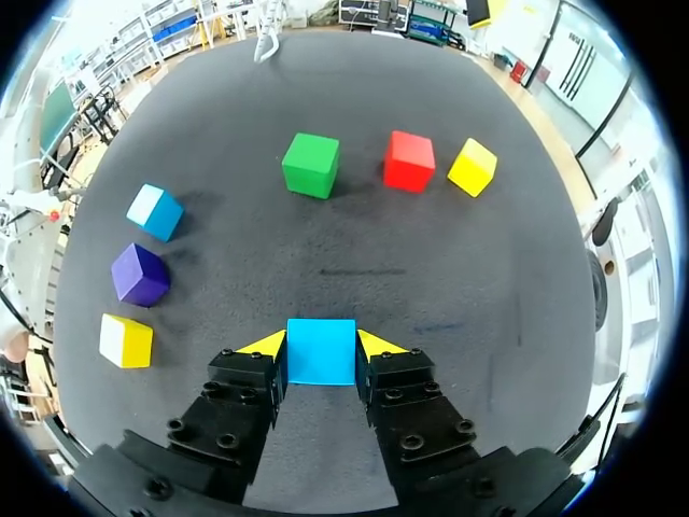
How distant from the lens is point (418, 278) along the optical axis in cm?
13.6

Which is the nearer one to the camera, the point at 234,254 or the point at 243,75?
the point at 234,254

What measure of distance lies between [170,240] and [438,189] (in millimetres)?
212

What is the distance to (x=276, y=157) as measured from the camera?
0.17 metres

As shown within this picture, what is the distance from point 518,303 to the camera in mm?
127

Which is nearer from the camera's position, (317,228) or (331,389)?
(331,389)

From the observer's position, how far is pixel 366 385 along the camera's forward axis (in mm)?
70

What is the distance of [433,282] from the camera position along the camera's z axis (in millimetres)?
134

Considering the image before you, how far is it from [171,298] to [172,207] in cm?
6.7

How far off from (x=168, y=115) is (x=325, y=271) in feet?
0.96

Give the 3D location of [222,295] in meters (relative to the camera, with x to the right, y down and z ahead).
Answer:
(-0.067, 0.029, 0.130)

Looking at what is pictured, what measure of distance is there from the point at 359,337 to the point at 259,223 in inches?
3.83

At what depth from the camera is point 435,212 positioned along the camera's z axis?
15.3cm

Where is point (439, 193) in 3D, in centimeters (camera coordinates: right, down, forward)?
(8.6, -4.4, 15.9)

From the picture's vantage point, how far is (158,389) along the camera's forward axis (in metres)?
0.10

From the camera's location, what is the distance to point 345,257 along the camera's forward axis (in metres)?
0.14

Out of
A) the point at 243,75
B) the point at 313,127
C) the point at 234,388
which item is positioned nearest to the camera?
the point at 234,388

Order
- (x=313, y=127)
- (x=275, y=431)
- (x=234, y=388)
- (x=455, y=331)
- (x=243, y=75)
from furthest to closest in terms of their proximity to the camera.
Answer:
1. (x=243, y=75)
2. (x=313, y=127)
3. (x=455, y=331)
4. (x=275, y=431)
5. (x=234, y=388)

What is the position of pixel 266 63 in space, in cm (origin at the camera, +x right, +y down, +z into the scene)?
(-9.3, -27.6, 24.1)

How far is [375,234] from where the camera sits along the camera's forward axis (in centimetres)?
14.6

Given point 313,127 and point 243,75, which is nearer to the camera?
point 313,127

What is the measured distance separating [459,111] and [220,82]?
0.32 meters

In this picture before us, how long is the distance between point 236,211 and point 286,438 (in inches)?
6.10
